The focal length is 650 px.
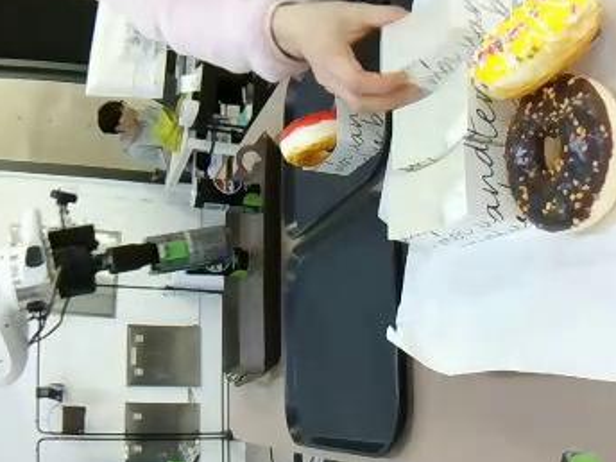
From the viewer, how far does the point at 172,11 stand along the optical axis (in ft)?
2.338

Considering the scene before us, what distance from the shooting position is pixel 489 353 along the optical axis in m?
0.394

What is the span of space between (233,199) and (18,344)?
43.3 centimetres

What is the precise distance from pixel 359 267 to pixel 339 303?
0.062m

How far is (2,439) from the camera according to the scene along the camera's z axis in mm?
3600

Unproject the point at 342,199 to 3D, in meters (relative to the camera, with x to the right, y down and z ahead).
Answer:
(0.039, -0.035, 0.729)

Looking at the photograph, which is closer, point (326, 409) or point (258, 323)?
point (326, 409)

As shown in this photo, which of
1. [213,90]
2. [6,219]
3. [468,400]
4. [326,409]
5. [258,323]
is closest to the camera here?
[468,400]

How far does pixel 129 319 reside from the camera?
4.000 meters

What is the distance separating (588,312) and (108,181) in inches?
160.21

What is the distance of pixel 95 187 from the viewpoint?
407.5 centimetres

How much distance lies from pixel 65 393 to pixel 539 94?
3956 millimetres

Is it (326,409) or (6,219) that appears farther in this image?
(6,219)

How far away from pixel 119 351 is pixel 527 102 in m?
3.906

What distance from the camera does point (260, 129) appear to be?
1.126 meters

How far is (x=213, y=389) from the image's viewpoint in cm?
407.3

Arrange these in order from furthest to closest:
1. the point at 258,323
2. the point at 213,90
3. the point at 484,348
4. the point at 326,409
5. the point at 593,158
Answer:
the point at 213,90
the point at 258,323
the point at 326,409
the point at 484,348
the point at 593,158

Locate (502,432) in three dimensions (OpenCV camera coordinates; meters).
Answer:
(0.135, 0.140, 0.424)

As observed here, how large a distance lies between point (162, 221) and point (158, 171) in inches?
12.87

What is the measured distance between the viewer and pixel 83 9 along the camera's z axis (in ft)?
13.737

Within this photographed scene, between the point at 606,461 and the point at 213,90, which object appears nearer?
the point at 606,461

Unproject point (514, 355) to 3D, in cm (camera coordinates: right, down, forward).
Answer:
(12.3, 7.4, 37.0)

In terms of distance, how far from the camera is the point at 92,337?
3.906 m
